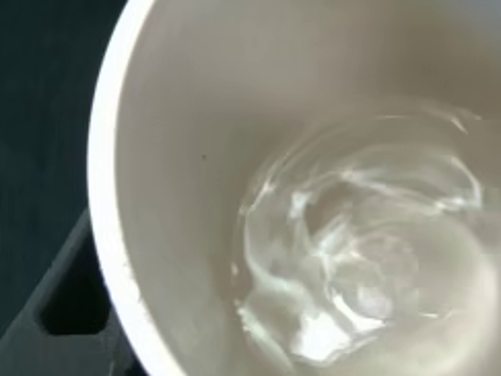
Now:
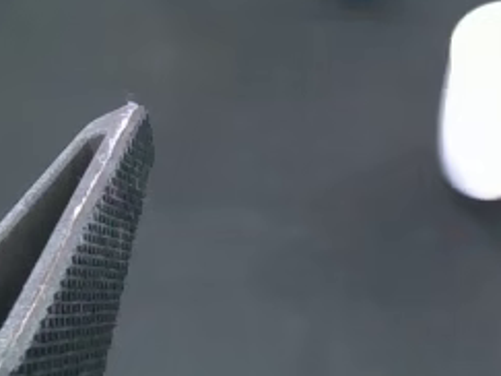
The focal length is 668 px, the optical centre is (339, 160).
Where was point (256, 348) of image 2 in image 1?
out of view
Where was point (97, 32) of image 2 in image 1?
out of view
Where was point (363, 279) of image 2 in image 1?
out of view
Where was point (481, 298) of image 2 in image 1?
out of view
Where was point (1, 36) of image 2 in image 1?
out of view
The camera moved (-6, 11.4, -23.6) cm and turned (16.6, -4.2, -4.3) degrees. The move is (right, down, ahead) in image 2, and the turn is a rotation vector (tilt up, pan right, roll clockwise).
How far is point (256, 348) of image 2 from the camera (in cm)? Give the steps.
In image 1: out of view, so can't triangulate
Estimated depth ≈ 35.1 cm
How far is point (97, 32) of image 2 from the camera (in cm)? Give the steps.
In image 1: out of view, so can't triangulate
Estimated depth ≈ 47.3 cm
